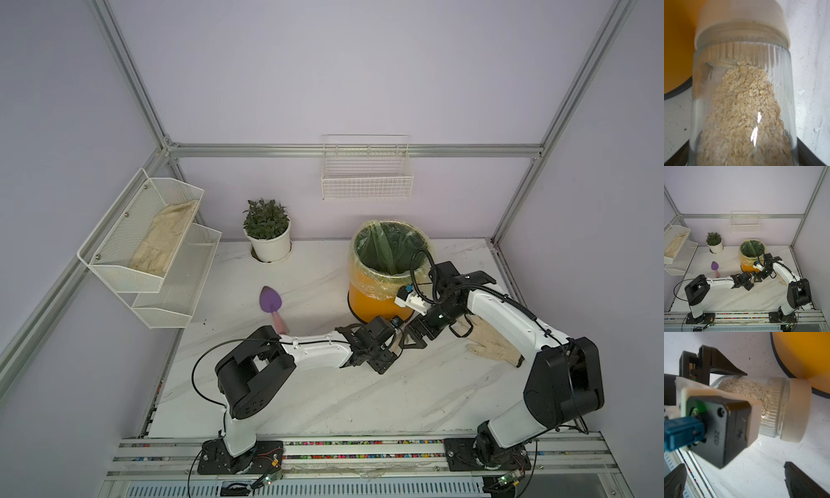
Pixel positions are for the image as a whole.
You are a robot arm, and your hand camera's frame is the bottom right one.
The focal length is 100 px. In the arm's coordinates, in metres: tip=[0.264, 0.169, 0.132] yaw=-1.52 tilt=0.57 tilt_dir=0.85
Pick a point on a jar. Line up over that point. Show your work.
Jar: at (776, 408)
Going straight down, the gripper lands at: (760, 432)
Gap right in the picture ≈ 0.032 m
Gap up in the picture ≈ 0.050 m
Picture right, in the arm's axes = (cos(yaw), sin(yaw)) = (cos(-1.52), sin(-1.52)) = (0.051, -0.999)
Picture up, in the arm's axes = (-sin(yaw), cos(yaw)) = (0.999, 0.051)
Move = gap right · picture right + gap up · picture up = 0.032 · (0.051, -0.999) + 0.050 · (0.999, 0.051) = (0.052, -0.029) m
Goal = tip + move = (0.264, 0.169) + (0.052, -0.029) = (0.316, 0.140) m
Length of the move = √(0.052² + (-0.029)²) = 0.060 m
Lined up before moving (within 0.02 m)? 0.060 ≥ 0.02, so no
